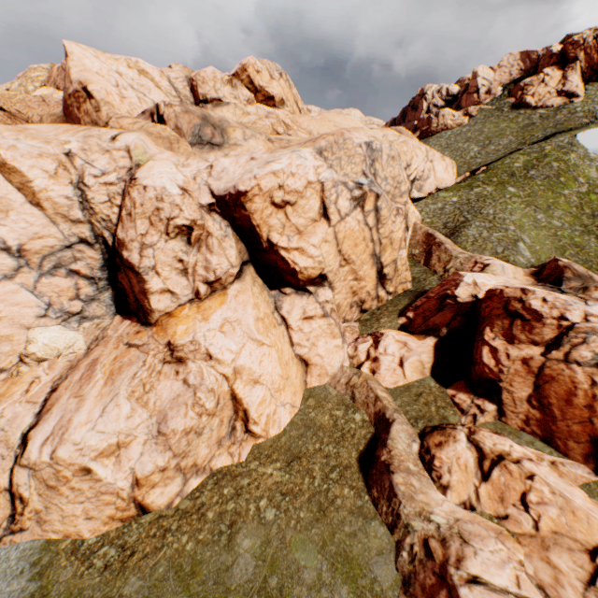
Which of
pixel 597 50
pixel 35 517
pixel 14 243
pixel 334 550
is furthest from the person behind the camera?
pixel 597 50

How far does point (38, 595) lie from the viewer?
13117mm

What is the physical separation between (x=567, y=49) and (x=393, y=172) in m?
76.7

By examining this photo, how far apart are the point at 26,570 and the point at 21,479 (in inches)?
159

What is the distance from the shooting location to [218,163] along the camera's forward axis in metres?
25.2

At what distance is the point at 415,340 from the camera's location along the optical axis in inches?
936

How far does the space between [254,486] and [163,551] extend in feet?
15.7

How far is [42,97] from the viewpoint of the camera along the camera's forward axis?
68.9 meters

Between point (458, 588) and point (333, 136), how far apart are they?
28.4 m

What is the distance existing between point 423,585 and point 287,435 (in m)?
9.40

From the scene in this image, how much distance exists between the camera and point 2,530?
15.5 metres

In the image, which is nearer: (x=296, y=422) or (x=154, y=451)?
(x=154, y=451)

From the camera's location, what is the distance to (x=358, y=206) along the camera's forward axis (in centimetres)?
2392

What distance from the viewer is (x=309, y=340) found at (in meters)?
23.0

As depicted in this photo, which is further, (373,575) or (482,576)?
(373,575)

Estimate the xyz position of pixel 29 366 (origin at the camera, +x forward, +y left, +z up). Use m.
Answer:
(20.33, 18.33, -4.61)

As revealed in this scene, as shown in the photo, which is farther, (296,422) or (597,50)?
(597,50)

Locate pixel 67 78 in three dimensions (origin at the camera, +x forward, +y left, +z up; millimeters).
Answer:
(28094, 21729, 20675)

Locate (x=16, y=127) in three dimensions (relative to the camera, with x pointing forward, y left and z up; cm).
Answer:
(2275, 2151, 1305)

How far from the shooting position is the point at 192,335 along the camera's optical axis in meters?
18.9

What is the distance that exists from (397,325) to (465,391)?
27.3 ft

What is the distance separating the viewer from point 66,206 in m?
22.1

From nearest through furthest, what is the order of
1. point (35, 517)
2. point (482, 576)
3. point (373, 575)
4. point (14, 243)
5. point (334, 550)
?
point (482, 576) < point (373, 575) < point (334, 550) < point (35, 517) < point (14, 243)
